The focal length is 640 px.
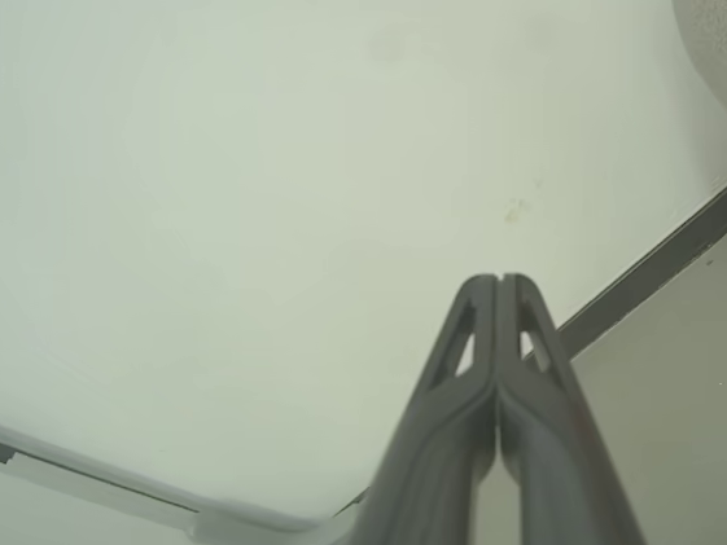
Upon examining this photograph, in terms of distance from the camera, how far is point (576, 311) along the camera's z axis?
725 millimetres

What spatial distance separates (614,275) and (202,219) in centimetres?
44.5

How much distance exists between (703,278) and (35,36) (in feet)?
2.205

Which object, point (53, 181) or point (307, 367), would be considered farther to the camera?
point (307, 367)

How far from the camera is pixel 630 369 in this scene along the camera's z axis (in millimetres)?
676

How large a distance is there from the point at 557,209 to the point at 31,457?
2.410ft

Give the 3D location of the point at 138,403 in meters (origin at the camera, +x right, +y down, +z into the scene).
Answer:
(-0.268, 0.161, 0.868)

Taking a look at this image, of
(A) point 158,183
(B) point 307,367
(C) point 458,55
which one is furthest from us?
(B) point 307,367

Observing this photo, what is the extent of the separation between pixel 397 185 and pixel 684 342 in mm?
349

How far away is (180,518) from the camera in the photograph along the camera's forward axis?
0.957 meters

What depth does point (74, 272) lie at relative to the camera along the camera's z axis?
749mm

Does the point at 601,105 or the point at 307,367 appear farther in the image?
the point at 307,367

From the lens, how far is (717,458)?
0.529 meters

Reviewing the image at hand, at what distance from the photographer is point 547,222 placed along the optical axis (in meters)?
0.655

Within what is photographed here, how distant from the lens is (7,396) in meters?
0.877

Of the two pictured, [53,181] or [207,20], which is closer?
[207,20]

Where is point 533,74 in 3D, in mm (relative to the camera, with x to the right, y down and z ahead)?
(153, -183, 559)

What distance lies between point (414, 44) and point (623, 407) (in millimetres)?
437

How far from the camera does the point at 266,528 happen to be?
989mm

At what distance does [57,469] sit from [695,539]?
0.787 m

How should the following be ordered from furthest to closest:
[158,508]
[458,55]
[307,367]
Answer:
[158,508]
[307,367]
[458,55]

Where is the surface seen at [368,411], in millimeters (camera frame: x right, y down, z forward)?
(10, 180, 853)

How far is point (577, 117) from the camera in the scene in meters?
0.579
